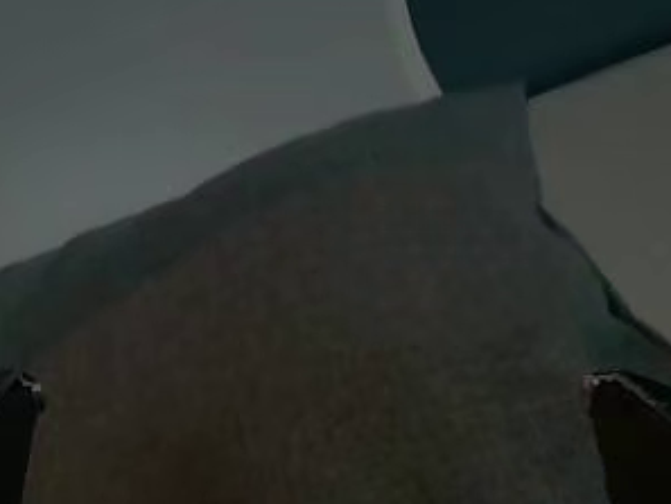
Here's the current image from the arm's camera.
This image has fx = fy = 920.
Input: is the spot at pixel (107, 53) nearer to camera compared to the spot at pixel (412, 179)
Output: No.
Input: For this image, determine the depth of the spot at pixel (163, 478). Tell me briefly.
Output: About 241 millimetres.
Input: Which is more close to camera, the spot at pixel (534, 349) or the spot at pixel (10, 288)? Answer in a sentence.
Output: The spot at pixel (534, 349) is nearer the lens.
